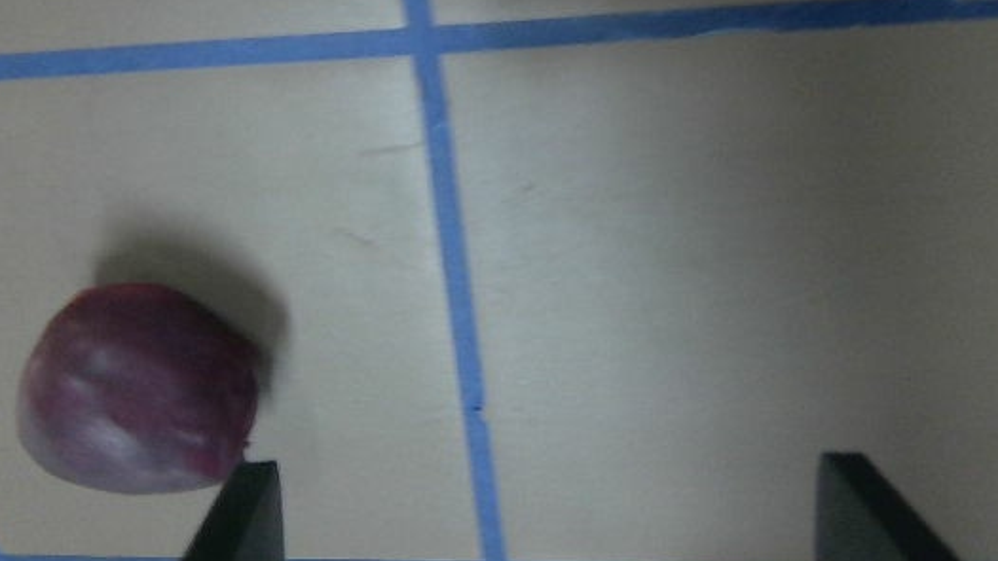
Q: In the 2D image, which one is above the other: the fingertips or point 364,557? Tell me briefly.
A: The fingertips appear above point 364,557 in the 2D image.
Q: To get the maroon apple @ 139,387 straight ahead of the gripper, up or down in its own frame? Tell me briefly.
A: Go down.
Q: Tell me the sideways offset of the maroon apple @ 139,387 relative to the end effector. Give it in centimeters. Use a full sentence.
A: Seen from the wrist camera, the maroon apple @ 139,387 is offset from the fingertips by 13.0 centimeters left.
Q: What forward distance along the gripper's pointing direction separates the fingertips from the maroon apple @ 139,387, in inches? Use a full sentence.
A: Along the gripper's pointing direction, the maroon apple @ 139,387 lies ahead of the fingertips by 5.6 inches.
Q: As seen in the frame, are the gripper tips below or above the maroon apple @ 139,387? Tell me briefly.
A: The gripper tips appear below the maroon apple @ 139,387 in the frame.
